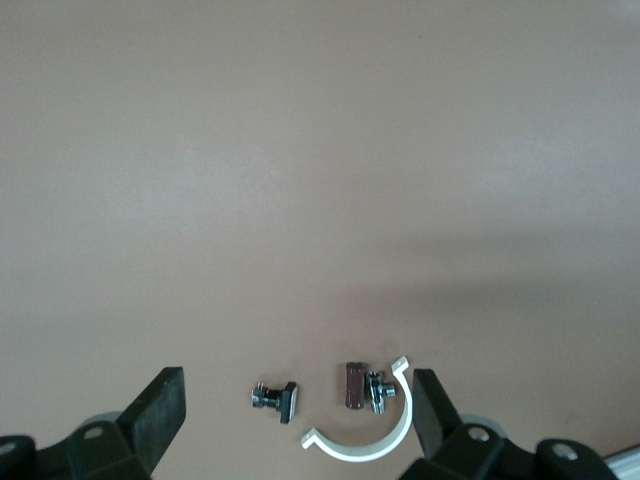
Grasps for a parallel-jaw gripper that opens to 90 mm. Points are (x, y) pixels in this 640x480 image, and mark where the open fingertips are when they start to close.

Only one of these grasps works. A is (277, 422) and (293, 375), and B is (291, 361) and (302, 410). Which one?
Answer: A

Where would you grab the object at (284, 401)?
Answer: [[250, 402], [300, 399]]

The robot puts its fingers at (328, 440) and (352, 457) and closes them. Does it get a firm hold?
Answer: No

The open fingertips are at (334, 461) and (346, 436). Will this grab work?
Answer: Yes

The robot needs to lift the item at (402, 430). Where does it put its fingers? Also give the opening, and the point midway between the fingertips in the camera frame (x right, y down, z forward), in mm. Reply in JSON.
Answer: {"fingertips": [[373, 461], [380, 428]], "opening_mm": 55, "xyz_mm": [82, 303, 582]}

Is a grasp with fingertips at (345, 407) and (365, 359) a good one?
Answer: Yes

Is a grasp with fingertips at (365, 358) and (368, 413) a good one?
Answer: Yes

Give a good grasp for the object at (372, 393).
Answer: [[362, 358], [369, 414]]

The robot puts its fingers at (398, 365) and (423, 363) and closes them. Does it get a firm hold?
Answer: No

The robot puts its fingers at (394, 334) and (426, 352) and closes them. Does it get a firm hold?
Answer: No

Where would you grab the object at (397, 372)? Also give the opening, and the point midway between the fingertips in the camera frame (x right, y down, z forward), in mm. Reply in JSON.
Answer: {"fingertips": [[383, 372], [412, 373]], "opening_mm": 42, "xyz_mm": [111, 191, 572]}

